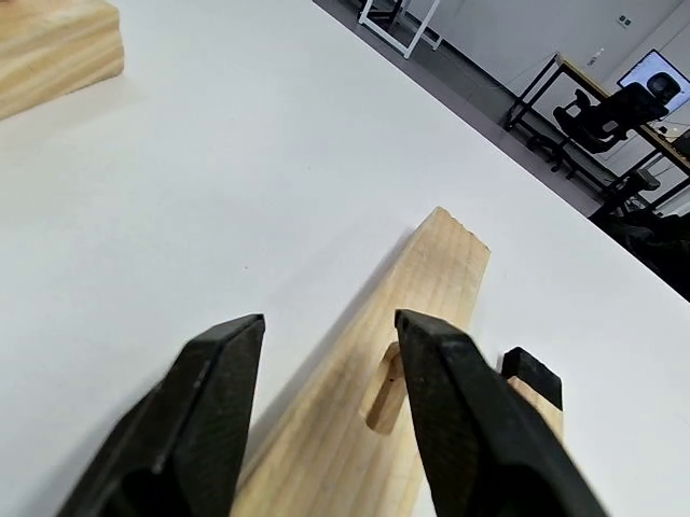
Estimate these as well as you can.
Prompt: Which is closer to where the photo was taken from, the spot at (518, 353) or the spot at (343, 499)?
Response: The spot at (343, 499).

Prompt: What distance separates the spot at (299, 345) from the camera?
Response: It's roughly 12.3 centimetres from the lens.

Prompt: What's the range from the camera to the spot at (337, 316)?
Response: Maybe 13.8 centimetres.

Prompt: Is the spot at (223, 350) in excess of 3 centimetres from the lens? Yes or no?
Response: yes

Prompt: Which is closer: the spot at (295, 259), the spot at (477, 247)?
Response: I'd say the spot at (295, 259).

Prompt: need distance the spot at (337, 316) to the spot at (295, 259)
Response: Close to 3.2 centimetres.

